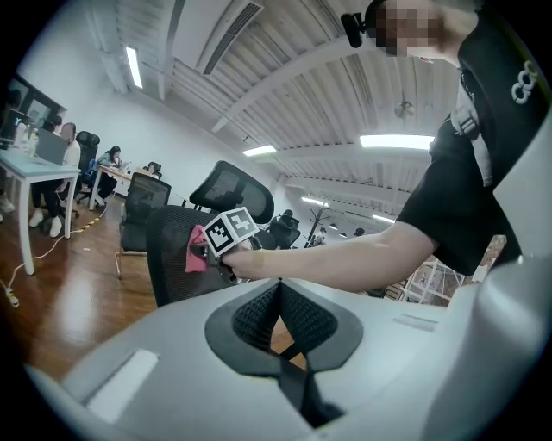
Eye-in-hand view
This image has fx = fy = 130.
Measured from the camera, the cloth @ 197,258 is 30.0 cm away.
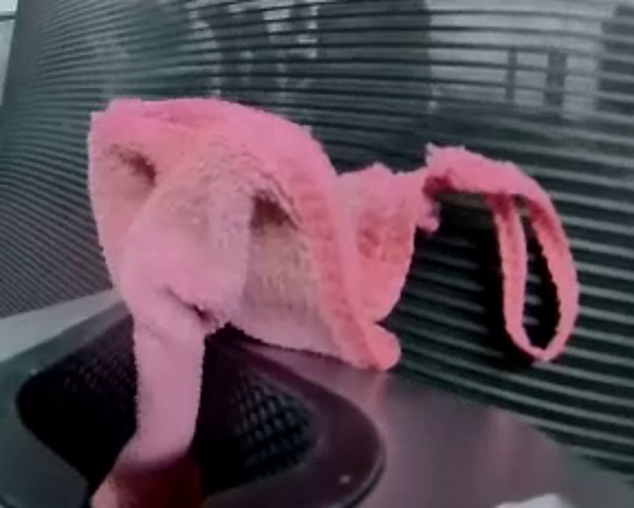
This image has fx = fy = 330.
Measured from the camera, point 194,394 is 10.0 cm away.
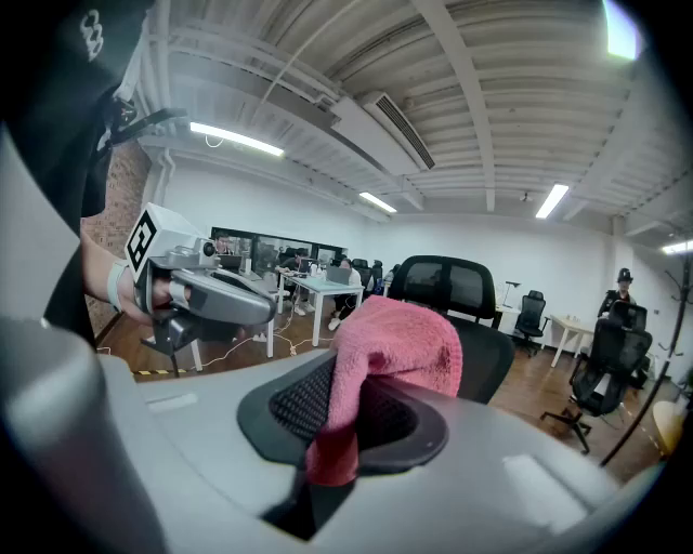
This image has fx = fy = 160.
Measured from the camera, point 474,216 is 299.5 cm away.
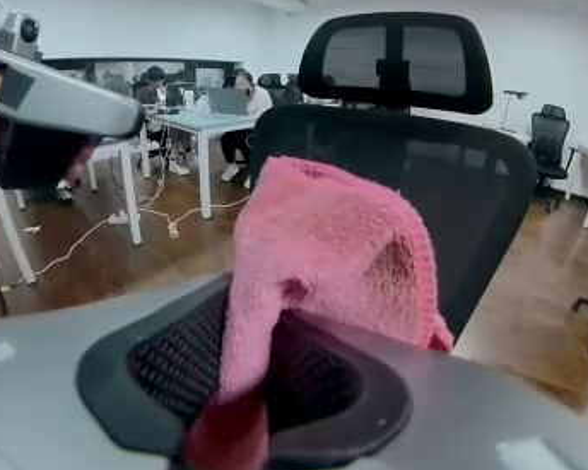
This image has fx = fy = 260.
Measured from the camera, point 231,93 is 174.9 cm away.
